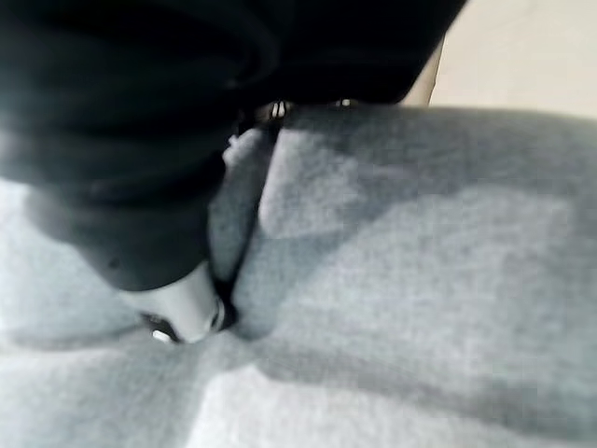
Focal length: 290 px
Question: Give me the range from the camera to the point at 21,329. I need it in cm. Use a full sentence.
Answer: From the lens, the point at 21,329 is about 9.4 centimeters away.

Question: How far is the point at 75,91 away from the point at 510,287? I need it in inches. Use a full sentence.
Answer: In the real scene, the point at 75,91 and the point at 510,287 are separated by 3.4 inches, point to point.

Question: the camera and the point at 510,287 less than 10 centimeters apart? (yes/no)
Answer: yes

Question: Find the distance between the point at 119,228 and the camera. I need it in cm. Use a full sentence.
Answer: The point at 119,228 is at a depth of 6.2 centimeters.

